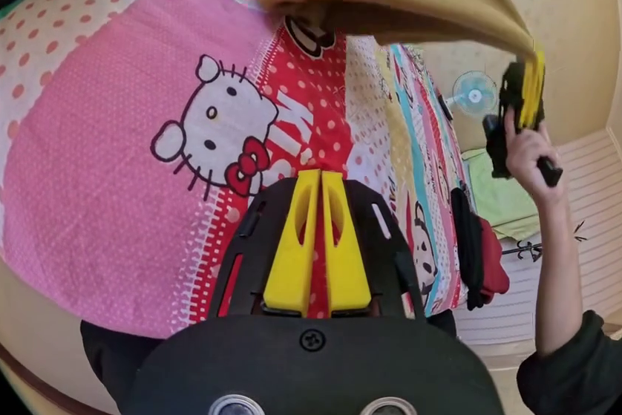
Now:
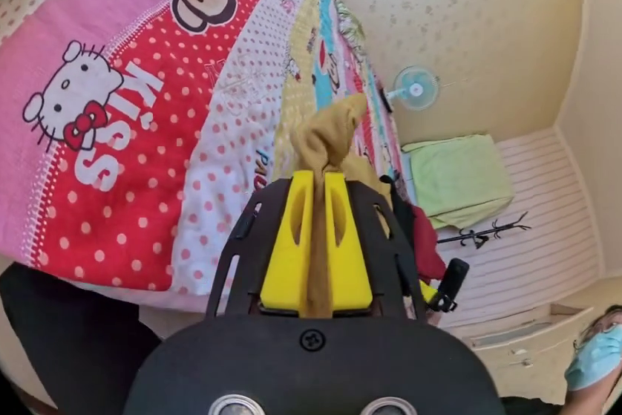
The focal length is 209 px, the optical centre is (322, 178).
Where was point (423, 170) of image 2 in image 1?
[481, 178]
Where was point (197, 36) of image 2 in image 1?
[318, 60]
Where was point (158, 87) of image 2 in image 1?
[310, 121]
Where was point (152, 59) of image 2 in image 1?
[298, 88]
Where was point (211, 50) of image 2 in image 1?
[332, 76]
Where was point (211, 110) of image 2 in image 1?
[353, 141]
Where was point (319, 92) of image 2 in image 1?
[404, 109]
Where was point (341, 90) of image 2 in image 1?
[415, 104]
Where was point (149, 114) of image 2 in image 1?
[308, 151]
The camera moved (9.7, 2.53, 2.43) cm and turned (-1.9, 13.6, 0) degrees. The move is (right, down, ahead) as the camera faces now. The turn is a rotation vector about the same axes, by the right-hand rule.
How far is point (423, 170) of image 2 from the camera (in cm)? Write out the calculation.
Match in image 1: (481, 178)
Lens distortion: too large to triangulate
Estimated depth ≈ 233.5 cm
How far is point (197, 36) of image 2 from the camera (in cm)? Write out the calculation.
Match in image 1: (318, 60)
Lens distortion: too large to triangulate
Estimated depth ≈ 20.0 cm
